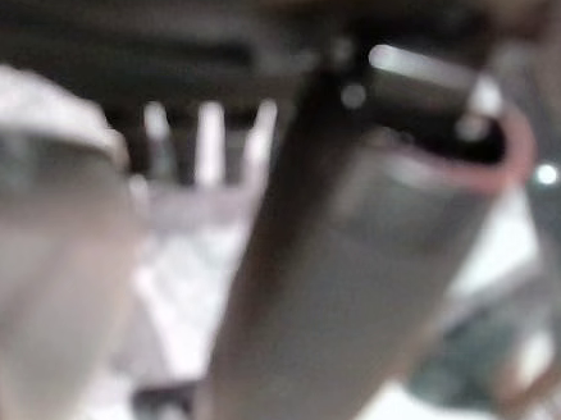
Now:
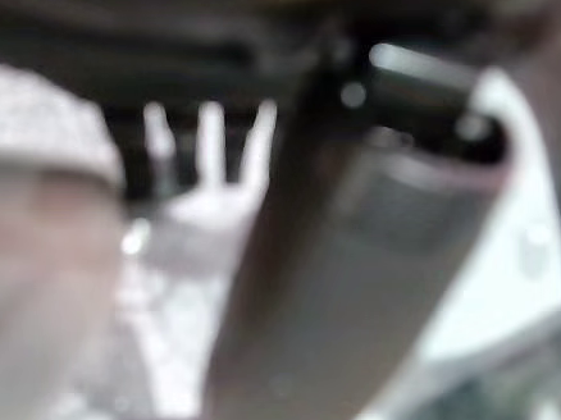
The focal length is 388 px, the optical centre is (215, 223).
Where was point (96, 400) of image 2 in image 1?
[114, 364]
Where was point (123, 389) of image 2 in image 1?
[139, 355]
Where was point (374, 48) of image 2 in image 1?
on the gripper
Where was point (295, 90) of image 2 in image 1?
on the gripper
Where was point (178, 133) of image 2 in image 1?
on the gripper
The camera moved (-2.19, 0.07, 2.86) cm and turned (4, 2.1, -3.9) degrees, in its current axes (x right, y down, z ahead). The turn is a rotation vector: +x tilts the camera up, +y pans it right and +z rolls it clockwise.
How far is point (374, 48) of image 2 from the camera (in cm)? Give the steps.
Match in image 1: it moves with the camera, so can't triangulate
Depth by eye ≈ 5.1 cm
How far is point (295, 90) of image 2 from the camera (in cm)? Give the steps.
Match in image 1: it moves with the camera, so can't triangulate
Depth by eye ≈ 6.4 cm
